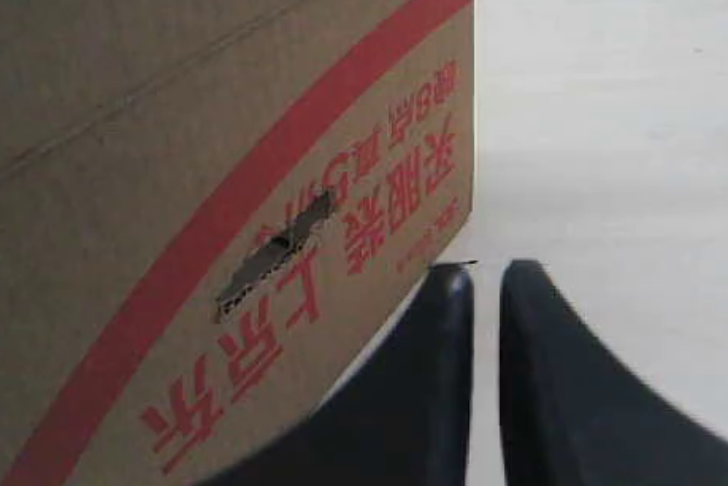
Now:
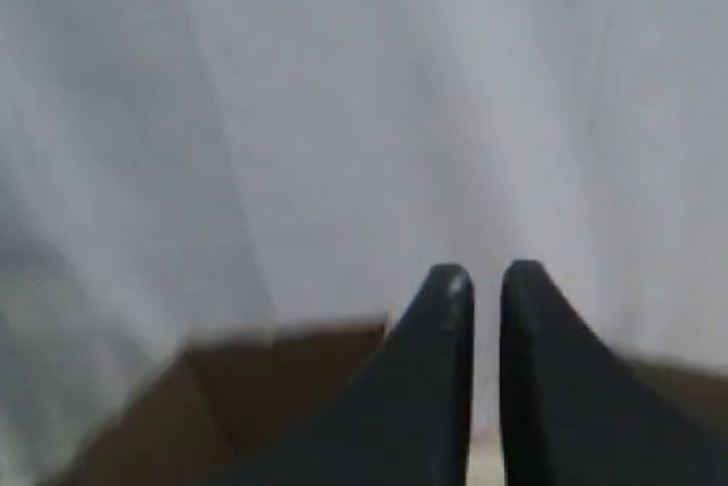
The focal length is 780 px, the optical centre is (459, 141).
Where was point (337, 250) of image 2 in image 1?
out of view
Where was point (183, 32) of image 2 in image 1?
out of view
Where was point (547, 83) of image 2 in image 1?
out of view
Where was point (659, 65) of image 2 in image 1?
out of view
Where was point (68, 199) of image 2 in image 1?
out of view
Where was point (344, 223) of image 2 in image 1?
out of view
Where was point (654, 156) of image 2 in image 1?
out of view
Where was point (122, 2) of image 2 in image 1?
out of view
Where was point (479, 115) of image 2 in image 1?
out of view
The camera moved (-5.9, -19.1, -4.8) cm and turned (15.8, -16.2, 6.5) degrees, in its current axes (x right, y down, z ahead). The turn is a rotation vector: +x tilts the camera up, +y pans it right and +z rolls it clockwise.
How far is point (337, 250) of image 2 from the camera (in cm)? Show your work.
In image 1: out of view, so can't triangulate
Depth ≈ 60.5 cm
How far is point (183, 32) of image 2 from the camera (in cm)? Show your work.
In image 1: out of view, so can't triangulate
Depth ≈ 54.7 cm
